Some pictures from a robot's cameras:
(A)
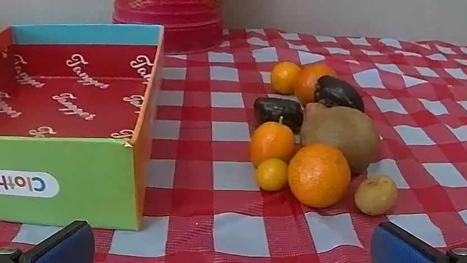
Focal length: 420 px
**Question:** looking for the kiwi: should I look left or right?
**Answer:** right

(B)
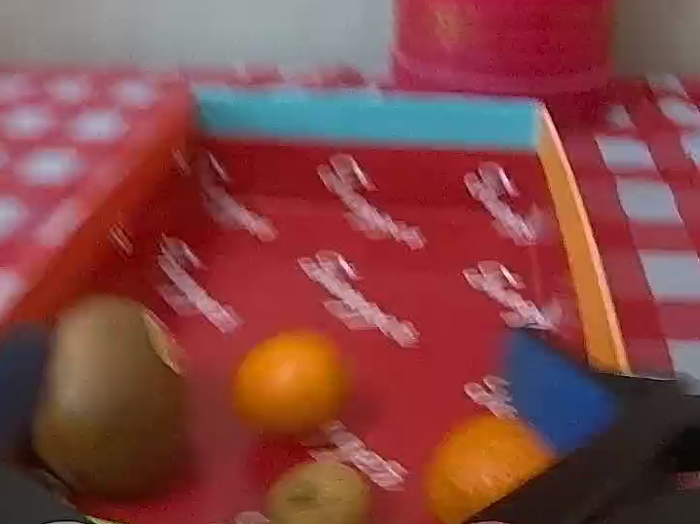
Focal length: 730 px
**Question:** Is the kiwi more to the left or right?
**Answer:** left

